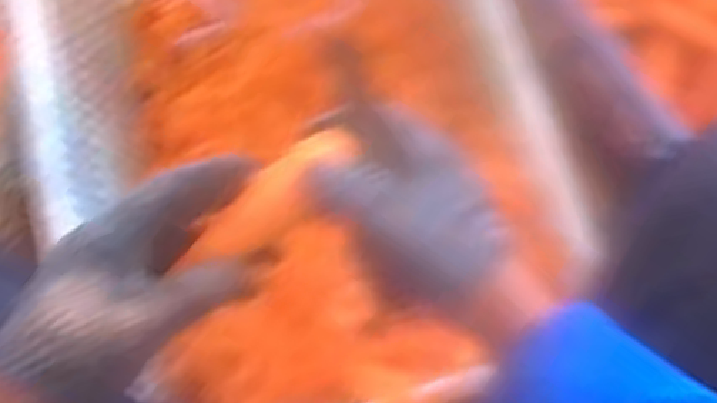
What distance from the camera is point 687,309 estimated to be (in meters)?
0.473

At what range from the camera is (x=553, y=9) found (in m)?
0.837

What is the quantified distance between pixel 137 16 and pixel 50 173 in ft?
1.100

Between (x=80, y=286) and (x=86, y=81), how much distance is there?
1.621 feet

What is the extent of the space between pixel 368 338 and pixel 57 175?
30.4 cm

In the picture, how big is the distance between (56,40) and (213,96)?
0.622ft

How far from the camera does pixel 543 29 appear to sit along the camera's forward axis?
84.3 cm

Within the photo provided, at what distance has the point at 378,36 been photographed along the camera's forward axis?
3.172 feet

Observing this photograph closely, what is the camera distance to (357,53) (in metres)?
0.987

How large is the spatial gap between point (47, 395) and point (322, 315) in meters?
0.366

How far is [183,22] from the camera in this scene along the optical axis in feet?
3.463

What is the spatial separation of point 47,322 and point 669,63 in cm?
71.9

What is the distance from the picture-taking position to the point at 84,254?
0.442m

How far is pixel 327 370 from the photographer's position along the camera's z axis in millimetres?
762

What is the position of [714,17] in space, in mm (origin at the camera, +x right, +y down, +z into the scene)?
(412, -212, 904)

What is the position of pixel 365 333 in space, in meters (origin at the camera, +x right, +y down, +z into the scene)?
(0.010, 0.117, 0.761)

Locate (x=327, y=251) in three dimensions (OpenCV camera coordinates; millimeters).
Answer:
(-25, 44, 777)

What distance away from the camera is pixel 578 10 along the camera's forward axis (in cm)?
83.2
